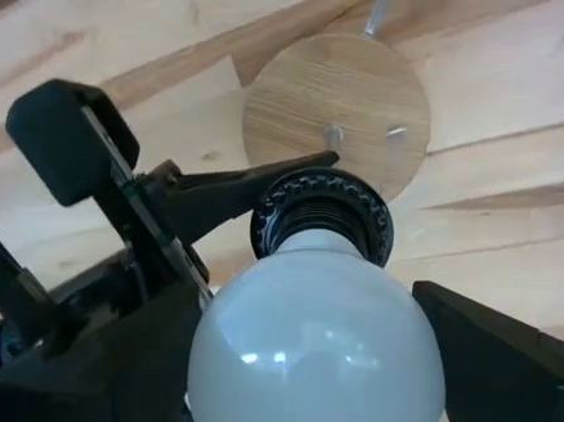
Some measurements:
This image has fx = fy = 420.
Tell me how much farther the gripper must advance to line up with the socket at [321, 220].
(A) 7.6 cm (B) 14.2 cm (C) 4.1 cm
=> C
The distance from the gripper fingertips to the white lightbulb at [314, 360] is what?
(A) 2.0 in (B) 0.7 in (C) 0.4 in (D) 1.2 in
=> D
